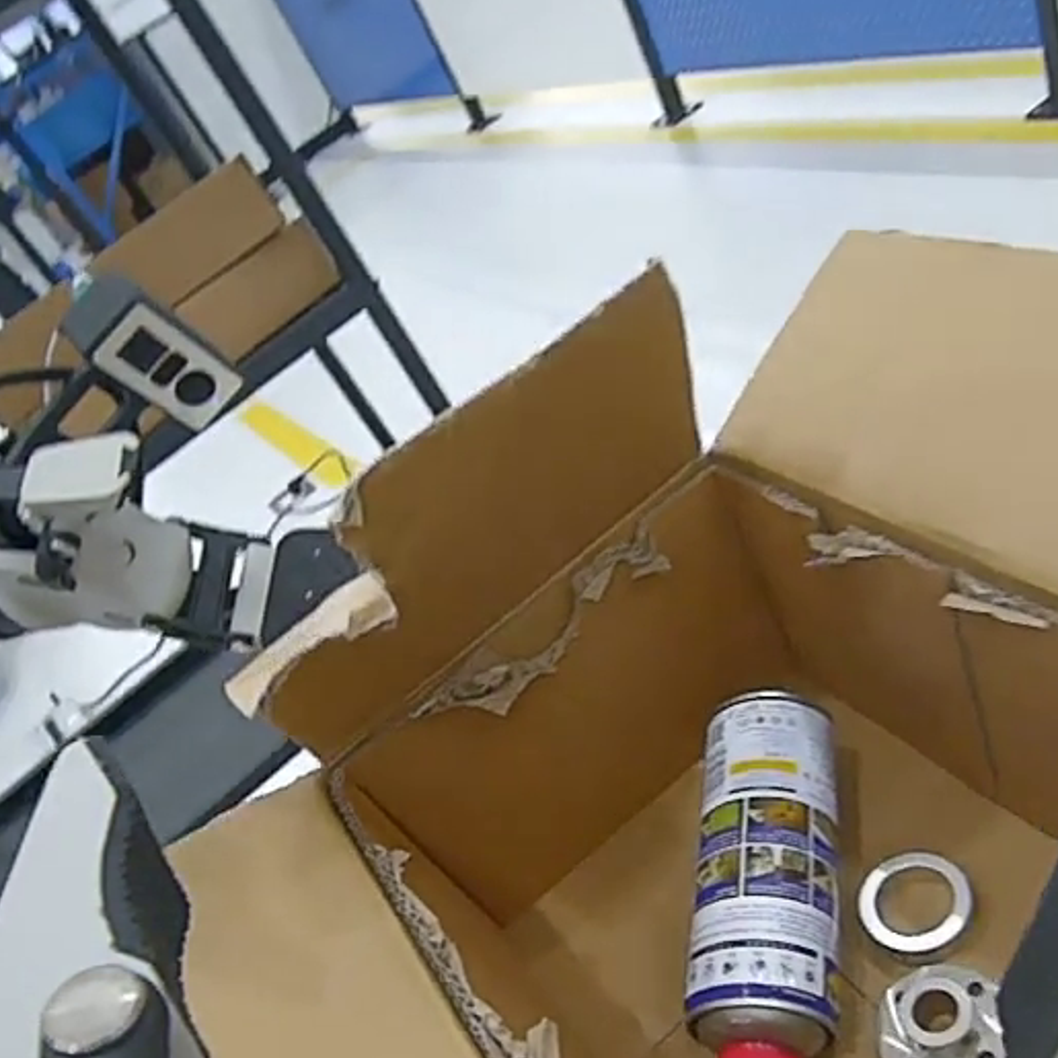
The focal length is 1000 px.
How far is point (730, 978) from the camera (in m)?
0.411
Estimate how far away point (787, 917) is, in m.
0.422
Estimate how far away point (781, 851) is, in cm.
44.1
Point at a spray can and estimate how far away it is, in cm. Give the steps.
Location: (769, 870)
Endpoints: (690, 914), (838, 917)
Size in pixels = √((838 − 690)² + (917 − 914)²) = 148 px
True size ≈ 6.4 cm
Depth = focal length × true size / size in pixels = 1000 × 6.4 / 148 = 43.2 cm
